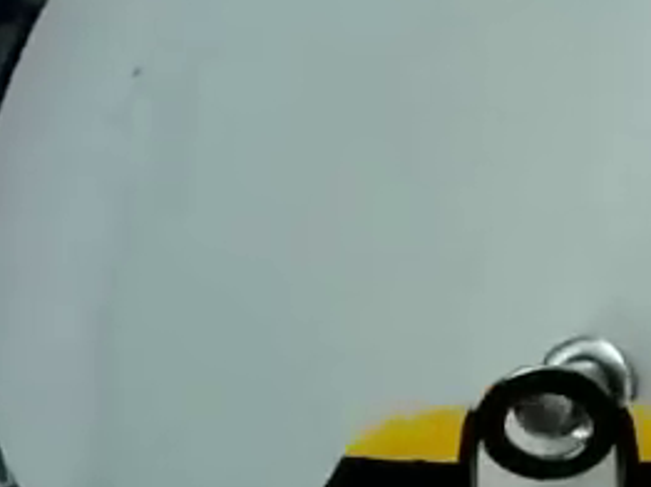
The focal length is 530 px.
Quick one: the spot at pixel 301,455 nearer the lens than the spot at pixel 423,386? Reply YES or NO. NO
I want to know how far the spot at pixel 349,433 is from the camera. 244 mm
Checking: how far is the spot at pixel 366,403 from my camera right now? 241 mm
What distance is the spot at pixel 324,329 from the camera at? 262 mm
